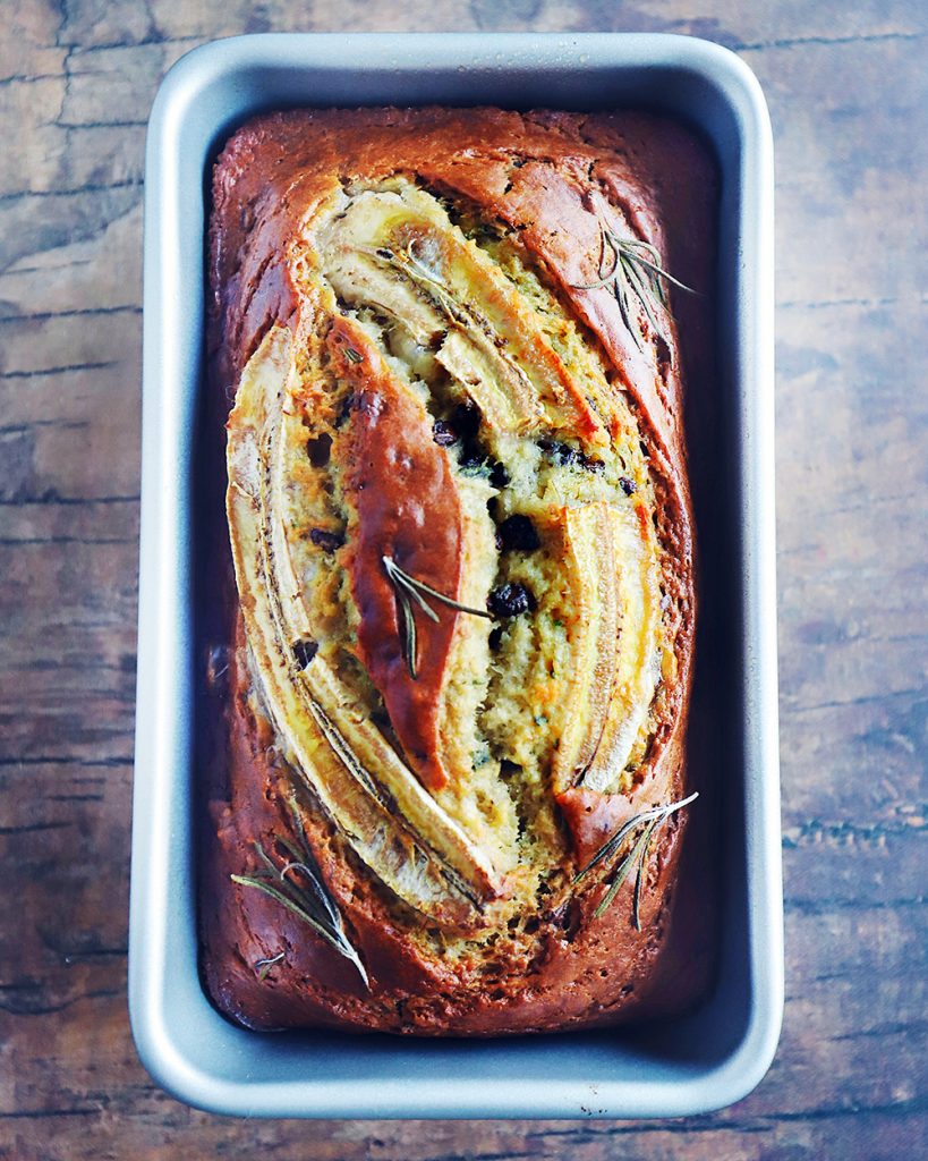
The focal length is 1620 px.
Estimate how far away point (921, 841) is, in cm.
43.1
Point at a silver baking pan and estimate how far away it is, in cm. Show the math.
Location: (722, 660)
Endpoints: (461, 42), (470, 1115)
Size in pixels = √((470 − 461)² + (1115 − 42)²) = 1073 px
Real size ≈ 24.8 cm
Depth = focal length × real size ÷ size in pixels = 1620 × 24.8 ÷ 1073 = 37.4 cm
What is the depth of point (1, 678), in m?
0.428
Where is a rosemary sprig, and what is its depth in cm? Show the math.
Location: (301, 891)
Endpoints: (260, 842), (369, 986)
Size in pixels = √((369 − 260)² + (986 − 842)²) = 181 px
Real size ≈ 4.0 cm
Depth = focal length × real size ÷ size in pixels = 1620 × 4.0 ÷ 181 = 35.8 cm
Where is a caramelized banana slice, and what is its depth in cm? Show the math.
Location: (314, 693)
Endpoints: (245, 369), (440, 921)
Size in pixels = √((440 − 245)² + (921 − 369)²) = 585 px
Real size ≈ 12.9 cm
Depth = focal length × real size ÷ size in pixels = 1620 × 12.9 ÷ 585 = 35.7 cm
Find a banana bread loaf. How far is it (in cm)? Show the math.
Location: (451, 568)
Endpoints: (437, 1027), (466, 115)
Size in pixels = √((466 − 437)² + (1027 − 115)²) = 912 px
Real size ≈ 20.4 cm
Depth = focal length × real size ÷ size in pixels = 1620 × 20.4 ÷ 912 = 36.2 cm
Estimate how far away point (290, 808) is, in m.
0.362
